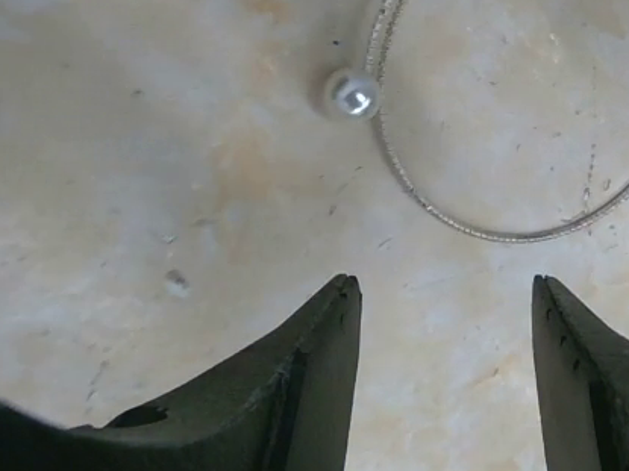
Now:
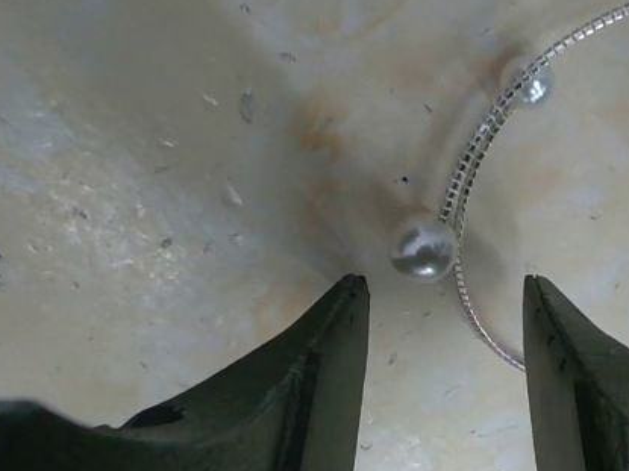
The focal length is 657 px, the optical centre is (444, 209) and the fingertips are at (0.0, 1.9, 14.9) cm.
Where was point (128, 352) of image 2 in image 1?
[102, 197]
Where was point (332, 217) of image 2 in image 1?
[277, 74]
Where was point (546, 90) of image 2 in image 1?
out of view
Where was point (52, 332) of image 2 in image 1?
[36, 174]
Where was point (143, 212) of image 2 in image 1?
[116, 65]
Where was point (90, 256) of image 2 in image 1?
[70, 106]
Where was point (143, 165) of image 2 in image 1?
[117, 21]
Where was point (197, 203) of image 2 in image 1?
[162, 59]
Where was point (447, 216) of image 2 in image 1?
[369, 68]
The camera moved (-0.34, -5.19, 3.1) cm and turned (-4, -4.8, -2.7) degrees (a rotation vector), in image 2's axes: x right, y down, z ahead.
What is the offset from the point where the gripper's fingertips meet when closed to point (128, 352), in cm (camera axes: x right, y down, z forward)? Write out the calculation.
Match in image 1: (102, 197)
Lens distortion: small
Without the rotation = (102, 197) rotated by (4, 4.8, 2.7) degrees = (170, 138)
Disparity in y = 138 − 352 = -214 px
Pixels from centre = 138 − 209 = -71 px
Depth = (focal length × move down − pixels from centre × move ahead) ÷ disparity = (657 × (-5.19) − (-71) × 3.1) ÷ (-214) = (-3409.83 − (-220.1)) ÷ (-214) = -3189.73 ÷ (-214) = 14.9 cm
Right of the camera = (x − centre x) × depth ÷ focal length = (128 − 444) × 14.9 ÷ 657 = -7.2 cm
Down from the camera = (y − centre y) × depth ÷ focal length = (352 − 209) × 14.9 ÷ 657 = 3.2 cm
From the fingertips = (right, down, depth) − fingertips = (-7.2, 3.2, 14.9) − (0.0, 1.9, 14.9) = (-7.2, 1.3, 0.0) cm
Would closing now pinch that exact spot? no
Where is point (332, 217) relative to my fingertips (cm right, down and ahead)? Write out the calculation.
Match in image 1: (277, 74)
Lens distortion: small
Without the rotation = (277, 74) rotated by (4, 4.8, 2.7) degrees = (340, 22)
Disparity in y = 22 − 217 = -195 px
Pixels from centre = 22 − 209 = -187 px
Depth = (focal length × move down − pixels from centre × move ahead) ÷ disparity = (657 × (-5.19) − (-187) × 3.1) ÷ (-195) = (-3409.83 − (-579.7)) ÷ (-195) = -2830.13 ÷ (-195) = 14.5 cm
Right of the camera = (x − centre x) × depth ÷ focal length = (332 − 444) × 14.5 ÷ 657 = -2.5 cm
Down from the camera = (y − centre y) × depth ÷ focal length = (217 − 209) × 14.5 ÷ 657 = 0.2 cm
From the fingertips = (right, down, depth) − fingertips = (-2.5, 0.2, 14.5) − (0.0, 1.9, 14.9) = (-2.5, -1.7, -0.4) cm
Would closing now pinch that exact spot? maybe
